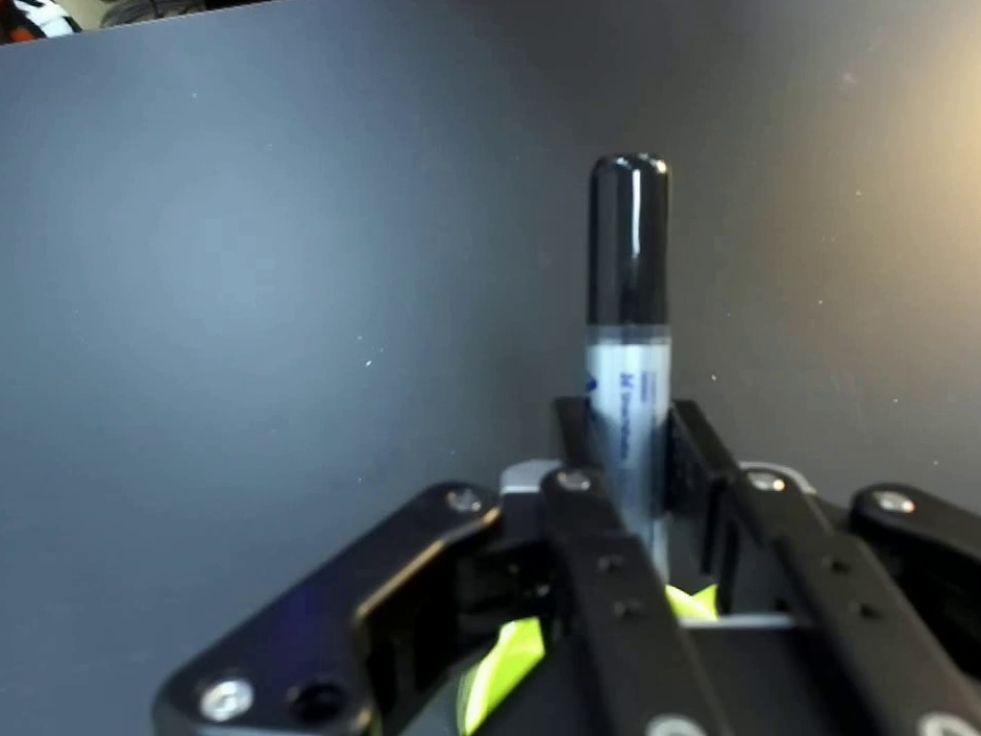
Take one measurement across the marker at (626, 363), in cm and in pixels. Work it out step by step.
Physical size: about 1.8 cm
Edges: (586, 363), (669, 363)
Size in pixels = 669 - 586 = 83 px
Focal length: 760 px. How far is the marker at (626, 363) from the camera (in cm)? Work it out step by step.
Distance from the camera = focal length * physical size / size in pixels = 760 * 1.8 / 83 = 16.5 cm
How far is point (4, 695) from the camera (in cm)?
28.3
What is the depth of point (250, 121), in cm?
37.9
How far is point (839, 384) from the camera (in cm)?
35.8
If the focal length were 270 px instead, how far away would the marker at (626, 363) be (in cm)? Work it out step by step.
Distance from the camera = focal length * physical size / size in pixels = 270 * 1.8 / 83 = 5.9 cm
